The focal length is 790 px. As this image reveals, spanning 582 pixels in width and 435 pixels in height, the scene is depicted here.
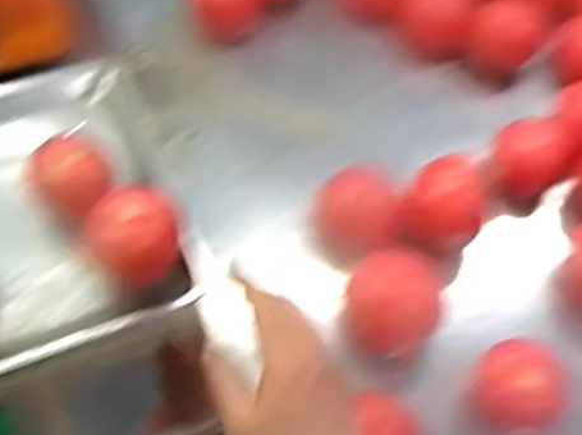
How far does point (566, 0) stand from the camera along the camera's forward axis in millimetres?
830

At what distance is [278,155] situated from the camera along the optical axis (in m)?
0.788

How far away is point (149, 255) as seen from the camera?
1.811ft

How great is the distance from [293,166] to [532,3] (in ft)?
1.020

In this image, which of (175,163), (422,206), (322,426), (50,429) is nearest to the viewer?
(322,426)

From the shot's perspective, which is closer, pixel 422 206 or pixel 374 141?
pixel 422 206

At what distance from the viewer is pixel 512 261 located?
878 mm

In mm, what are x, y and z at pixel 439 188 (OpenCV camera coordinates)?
(129, -25, 688)

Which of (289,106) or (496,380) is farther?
(289,106)

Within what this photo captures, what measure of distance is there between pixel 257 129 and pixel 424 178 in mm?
193

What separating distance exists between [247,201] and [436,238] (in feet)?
0.605

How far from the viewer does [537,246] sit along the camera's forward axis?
936 millimetres

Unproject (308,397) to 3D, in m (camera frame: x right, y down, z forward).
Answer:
(0.010, 0.104, 0.460)

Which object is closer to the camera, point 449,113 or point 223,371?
point 223,371

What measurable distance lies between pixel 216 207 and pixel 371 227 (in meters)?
0.152

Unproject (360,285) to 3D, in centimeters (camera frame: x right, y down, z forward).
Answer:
(5.5, 5.5, 63.7)

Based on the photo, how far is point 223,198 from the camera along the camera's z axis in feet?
2.481

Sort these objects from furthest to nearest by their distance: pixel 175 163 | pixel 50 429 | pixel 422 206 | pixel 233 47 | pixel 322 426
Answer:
1. pixel 233 47
2. pixel 175 163
3. pixel 422 206
4. pixel 50 429
5. pixel 322 426

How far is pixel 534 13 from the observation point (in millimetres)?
831

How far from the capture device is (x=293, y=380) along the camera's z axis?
0.463m

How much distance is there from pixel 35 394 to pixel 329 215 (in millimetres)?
283

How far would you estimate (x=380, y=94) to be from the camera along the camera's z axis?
81.9 cm

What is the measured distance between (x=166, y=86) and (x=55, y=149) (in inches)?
9.84
